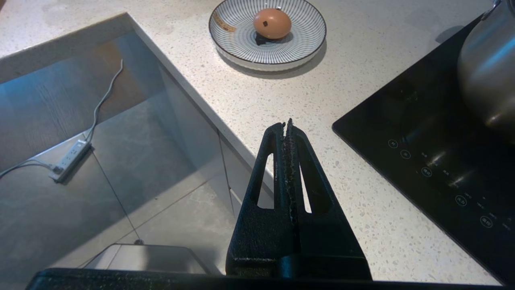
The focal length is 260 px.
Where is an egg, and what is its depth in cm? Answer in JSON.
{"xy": [272, 23], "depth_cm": 37.8}
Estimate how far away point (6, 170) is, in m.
1.168
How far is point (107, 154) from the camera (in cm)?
122.6
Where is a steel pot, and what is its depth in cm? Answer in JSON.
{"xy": [491, 68], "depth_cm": 32.1}
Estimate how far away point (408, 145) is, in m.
0.327
